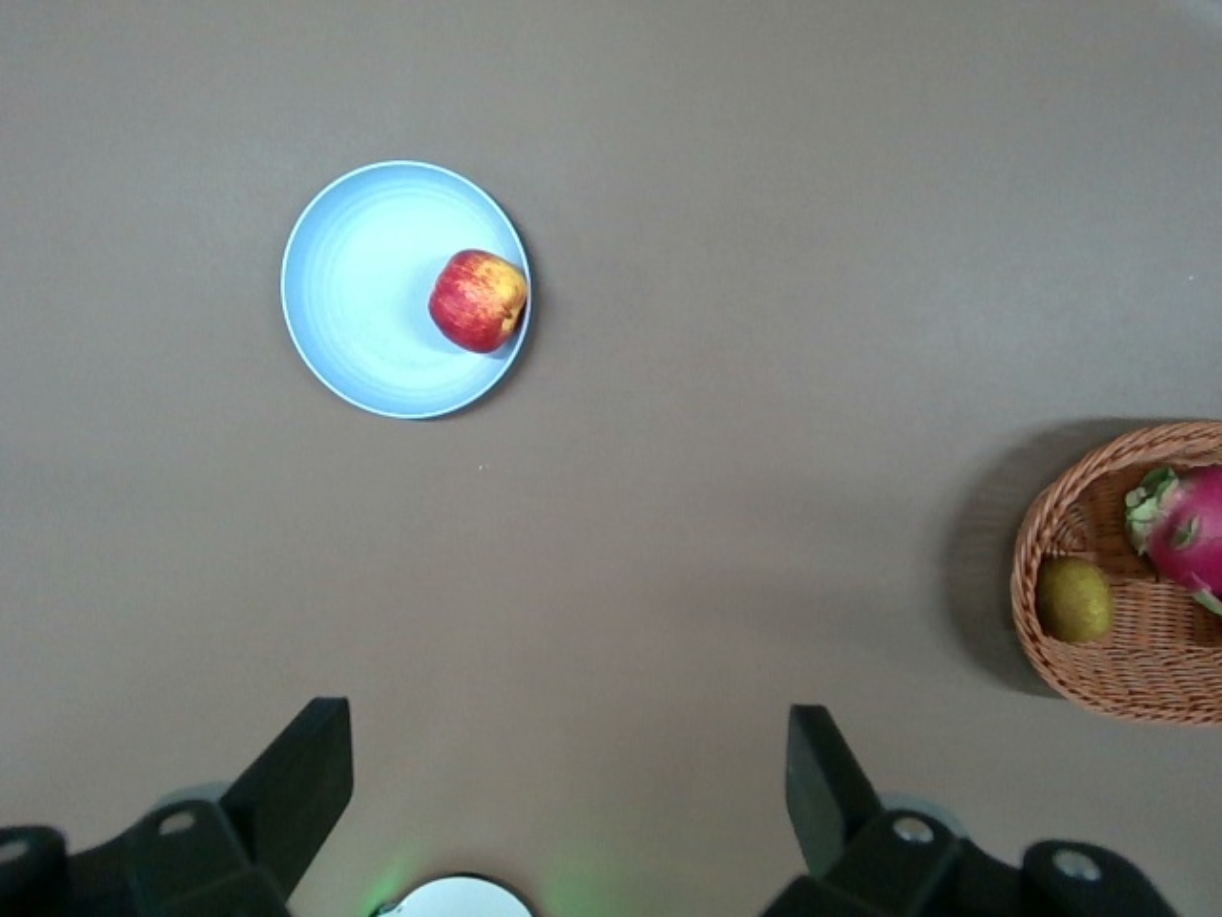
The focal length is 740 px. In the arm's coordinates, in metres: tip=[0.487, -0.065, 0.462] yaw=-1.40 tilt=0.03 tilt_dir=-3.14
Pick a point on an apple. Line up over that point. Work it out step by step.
Apple: at (478, 300)
Spot straight below the gripper: (608, 473)
Error right in the picture ≈ -0.091 m
Error up in the picture ≈ 0.138 m
Picture right, in the arm's axes = (cos(yaw), sin(yaw)) = (cos(-1.40), sin(-1.40)) = (0.170, -0.985)
Picture up, in the arm's axes = (-sin(yaw), cos(yaw)) = (0.985, 0.170)
Move = error right * picture right + error up * picture up = -0.091 * (0.170, -0.985) + 0.138 * (0.985, 0.170) = (0.120, 0.113) m
Goal = tip + move = (0.487, -0.065) + (0.120, 0.113) = (0.607, 0.048) m
Distance to move = sqrt(0.120^2 + 0.113^2) = 0.165 m
Lined up already (within 0.02 m)? 0.165 >= 0.02, so no
